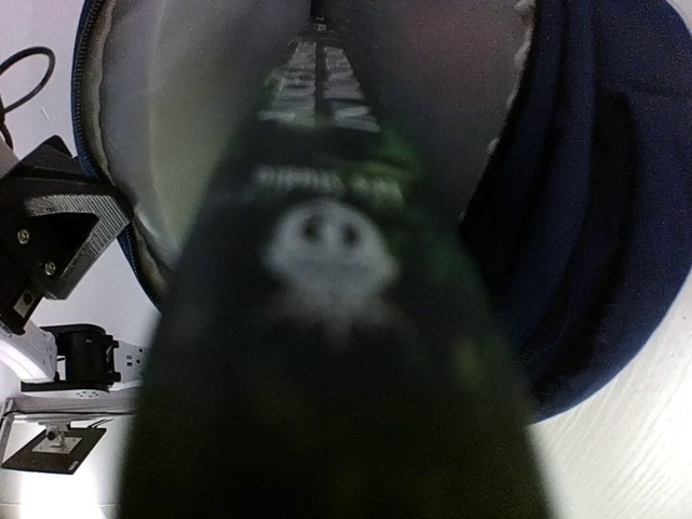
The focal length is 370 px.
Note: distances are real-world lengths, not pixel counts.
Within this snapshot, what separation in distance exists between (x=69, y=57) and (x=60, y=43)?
3.4cm

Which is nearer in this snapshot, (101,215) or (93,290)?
(101,215)

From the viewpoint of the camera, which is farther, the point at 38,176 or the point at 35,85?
the point at 35,85

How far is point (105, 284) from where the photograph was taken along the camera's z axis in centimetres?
64.3

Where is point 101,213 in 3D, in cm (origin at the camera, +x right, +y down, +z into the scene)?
(-9.9, -2.0, 13.3)

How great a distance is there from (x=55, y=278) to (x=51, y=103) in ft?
1.822

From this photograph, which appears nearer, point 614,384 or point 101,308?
point 614,384

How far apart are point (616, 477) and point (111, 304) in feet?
2.651

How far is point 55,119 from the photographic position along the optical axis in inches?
19.12

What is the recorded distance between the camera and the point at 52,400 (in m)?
0.691

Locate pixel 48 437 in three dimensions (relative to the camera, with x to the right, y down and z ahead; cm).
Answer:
(-76.0, 46.3, 69.3)

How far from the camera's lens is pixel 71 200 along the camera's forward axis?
0.414 feet

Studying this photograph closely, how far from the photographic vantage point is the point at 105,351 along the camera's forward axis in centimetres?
43.4

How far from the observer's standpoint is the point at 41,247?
0.462ft

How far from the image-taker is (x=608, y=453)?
0.149m

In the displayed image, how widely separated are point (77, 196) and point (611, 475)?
0.297 metres

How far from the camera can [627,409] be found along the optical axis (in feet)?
0.463
